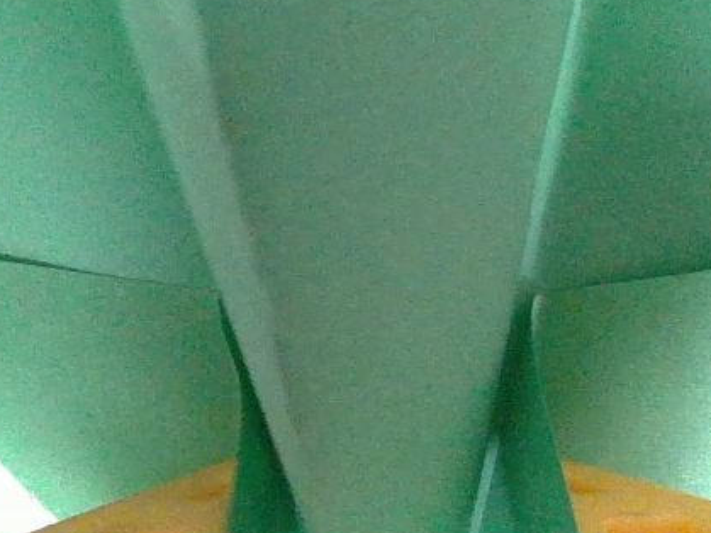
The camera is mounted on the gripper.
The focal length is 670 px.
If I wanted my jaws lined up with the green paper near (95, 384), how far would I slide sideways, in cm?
Left: 3.8 centimetres
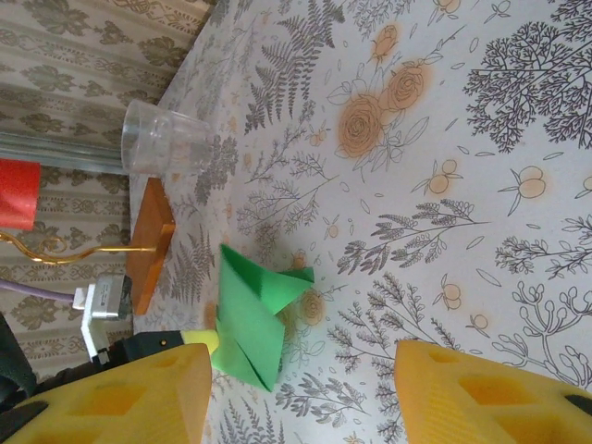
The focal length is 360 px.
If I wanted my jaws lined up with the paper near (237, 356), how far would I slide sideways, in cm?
Left: 5.7 centimetres
